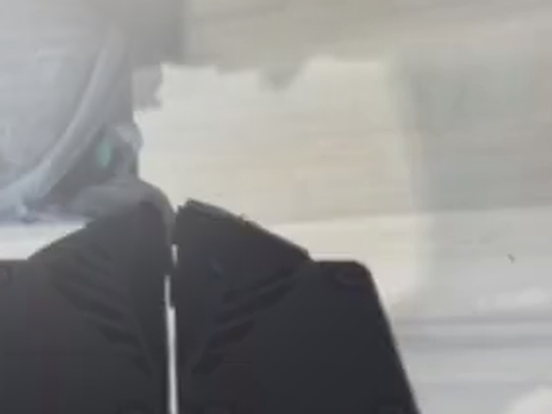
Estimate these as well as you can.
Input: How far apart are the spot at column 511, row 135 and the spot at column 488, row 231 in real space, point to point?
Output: 0.056 m
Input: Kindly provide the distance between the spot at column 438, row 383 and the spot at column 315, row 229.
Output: 0.158 m
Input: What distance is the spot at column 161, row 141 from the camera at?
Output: 0.273 m
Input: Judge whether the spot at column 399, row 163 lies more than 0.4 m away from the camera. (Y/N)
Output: N
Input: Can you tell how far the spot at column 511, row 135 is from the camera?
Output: 0.280 m
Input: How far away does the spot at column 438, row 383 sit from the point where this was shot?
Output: 0.425 m
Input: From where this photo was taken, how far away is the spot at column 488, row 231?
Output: 0.322 m
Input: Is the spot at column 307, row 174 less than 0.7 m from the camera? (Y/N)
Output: Y
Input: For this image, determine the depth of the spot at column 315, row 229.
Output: 0.317 m
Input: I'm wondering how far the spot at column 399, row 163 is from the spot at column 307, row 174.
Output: 0.035 m
